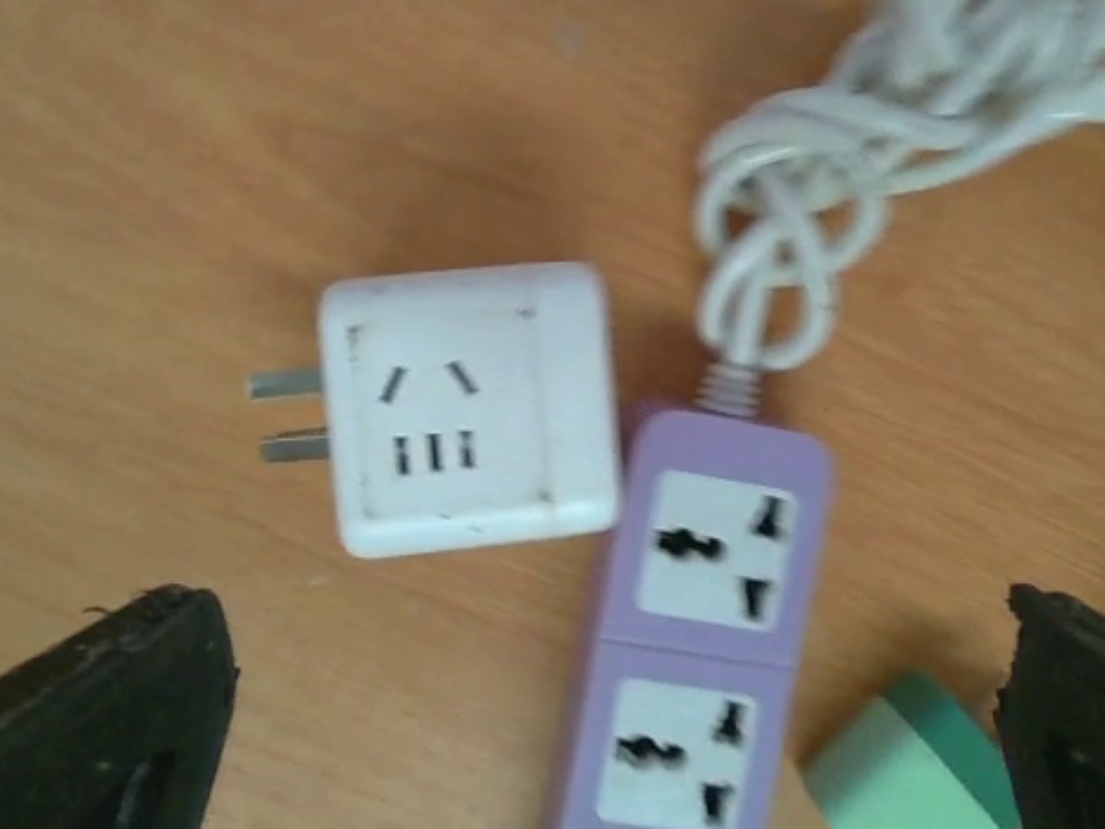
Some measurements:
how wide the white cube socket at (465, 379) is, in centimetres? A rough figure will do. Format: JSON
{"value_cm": 6}
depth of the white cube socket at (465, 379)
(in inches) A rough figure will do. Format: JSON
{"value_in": 7}
